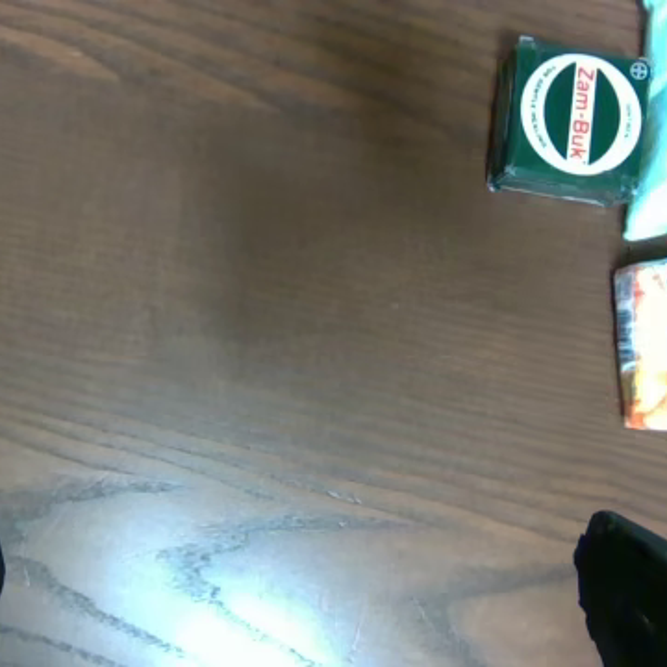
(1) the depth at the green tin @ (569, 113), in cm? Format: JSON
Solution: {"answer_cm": 26.5}
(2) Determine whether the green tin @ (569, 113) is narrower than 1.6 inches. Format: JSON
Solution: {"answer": false}
